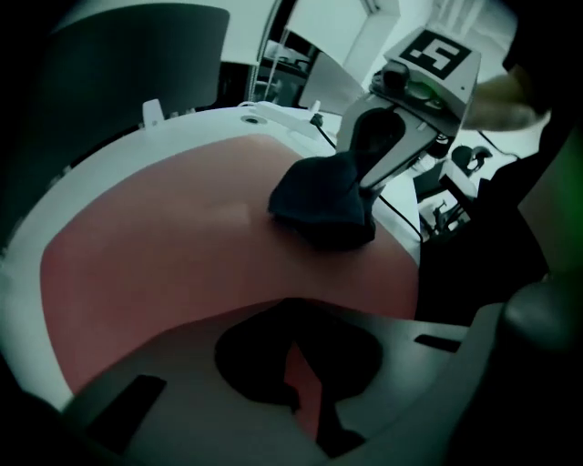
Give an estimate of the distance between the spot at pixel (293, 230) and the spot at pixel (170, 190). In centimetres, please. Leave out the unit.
14.2

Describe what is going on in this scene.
A gripper device with a square marker on top is at a dark piece of cloth over a reddish mat on a white table. Another gripper's dark fingers are visible at the bottom of the view. Behind the table are a dark panel and some office-like clutter.

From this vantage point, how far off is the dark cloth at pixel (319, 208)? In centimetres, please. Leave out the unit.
11.5

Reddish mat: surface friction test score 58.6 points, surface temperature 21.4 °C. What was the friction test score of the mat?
58.6 points

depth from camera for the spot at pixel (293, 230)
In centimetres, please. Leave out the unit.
14.2

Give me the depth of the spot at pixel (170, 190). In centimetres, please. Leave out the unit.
11.8

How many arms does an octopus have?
An octopus has eight arms.

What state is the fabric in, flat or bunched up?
The fabric is bunched up rather than lying flat.

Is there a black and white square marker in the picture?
Yes, there is.

